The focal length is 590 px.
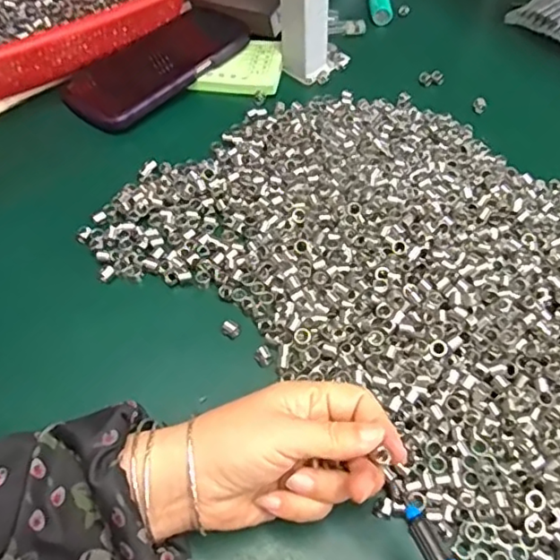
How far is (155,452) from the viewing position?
0.28 metres

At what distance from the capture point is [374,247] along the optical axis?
400 millimetres

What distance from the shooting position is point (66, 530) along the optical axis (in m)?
0.27

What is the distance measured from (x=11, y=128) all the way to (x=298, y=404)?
15.36 inches

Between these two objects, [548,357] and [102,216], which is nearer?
[548,357]

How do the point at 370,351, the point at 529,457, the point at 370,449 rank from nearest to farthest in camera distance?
the point at 370,449
the point at 529,457
the point at 370,351

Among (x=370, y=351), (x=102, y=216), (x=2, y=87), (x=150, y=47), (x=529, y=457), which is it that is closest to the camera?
(x=529, y=457)

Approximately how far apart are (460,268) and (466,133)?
0.562ft

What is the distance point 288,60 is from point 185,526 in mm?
421

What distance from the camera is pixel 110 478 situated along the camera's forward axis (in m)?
0.26

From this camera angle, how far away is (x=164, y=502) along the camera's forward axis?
10.91 inches

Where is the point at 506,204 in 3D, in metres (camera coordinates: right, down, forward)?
(0.172, -0.057, 0.428)

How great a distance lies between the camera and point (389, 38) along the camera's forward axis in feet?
1.96

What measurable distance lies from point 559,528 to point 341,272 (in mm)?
201

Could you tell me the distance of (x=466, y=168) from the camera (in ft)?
1.51

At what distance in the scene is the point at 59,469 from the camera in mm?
279

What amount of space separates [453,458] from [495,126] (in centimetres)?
32.6

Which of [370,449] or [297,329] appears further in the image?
[297,329]

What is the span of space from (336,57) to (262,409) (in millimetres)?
398

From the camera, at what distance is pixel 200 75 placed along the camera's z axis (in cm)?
54.3

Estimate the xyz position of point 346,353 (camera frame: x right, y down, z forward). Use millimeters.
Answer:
(42, 46, 361)

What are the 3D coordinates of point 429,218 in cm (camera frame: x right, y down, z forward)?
(10.7, -4.4, 40.9)

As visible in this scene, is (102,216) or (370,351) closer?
(370,351)
